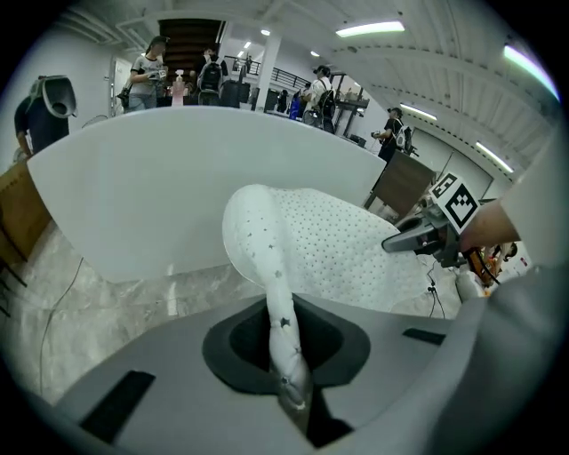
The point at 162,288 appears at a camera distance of 41.3 centimeters.
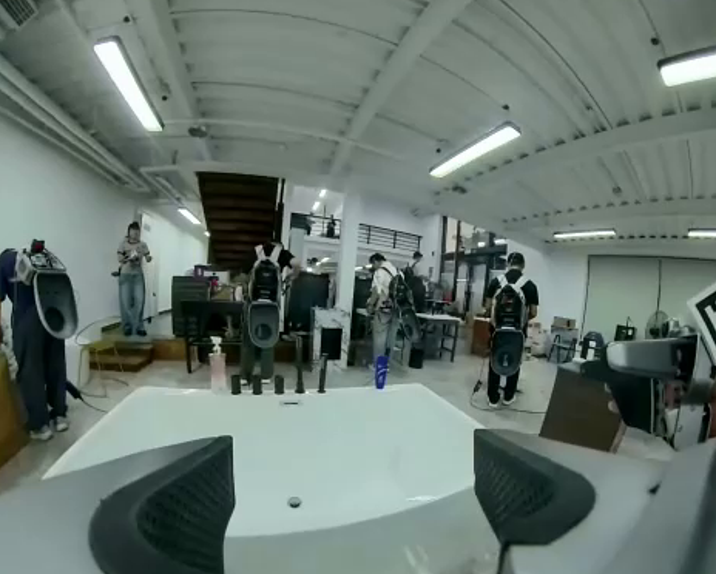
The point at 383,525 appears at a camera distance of 36.8 centimeters.
